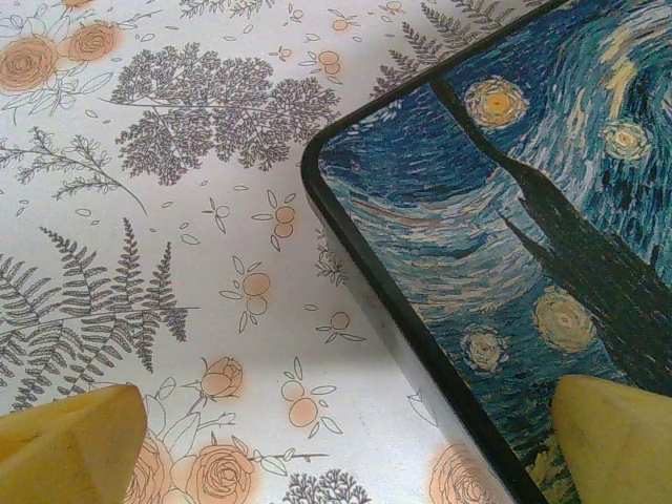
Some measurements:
Q1. Not the pixel distance, the real one: how far is the floral-print table at (211, 264) from the dark starry-night painted tin box at (504, 210) in centimeters? No need to be exact. Leave out the unit.
A1. 14

Q2. How far is the point at (413, 35) located from the point at (400, 175) in centimeters? No need to be exact. Leave out the unit.
A2. 15

Q3. depth of the floral-print table at (211, 264)
(in centimeters) No need to be exact. Leave out the unit.
A3. 20

Q4. distance from camera to the dark starry-night painted tin box at (504, 210) in centimeters? No need to be exact. Leave out the unit.
A4. 12

